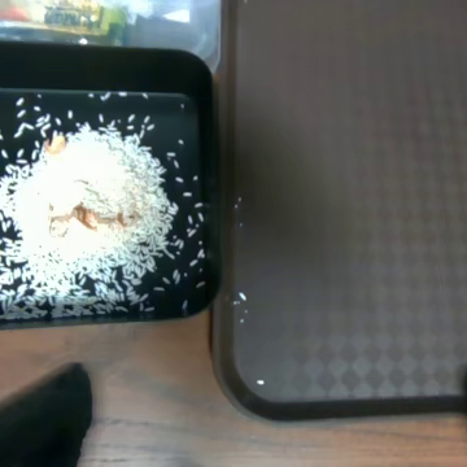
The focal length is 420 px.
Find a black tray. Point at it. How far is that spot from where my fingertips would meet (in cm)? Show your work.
Where the fingertips would meet: at (271, 383), depth ≈ 9.5 cm
Black tray: at (152, 82), depth ≈ 31.5 cm
Ahead = object depth - fingertip depth = 31.5 - 9.5 = 22.0 cm
Right of the fingertips ≈ -9.2 cm
Down from the fingertips ≈ -14.8 cm
Total distance = √(ahead² + right² + down²) = √(22.0² + (-9.2)² + (-14.8)²) = 28.1 cm
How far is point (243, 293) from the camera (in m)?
0.298
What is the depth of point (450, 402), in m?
0.302
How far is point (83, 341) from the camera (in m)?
0.275
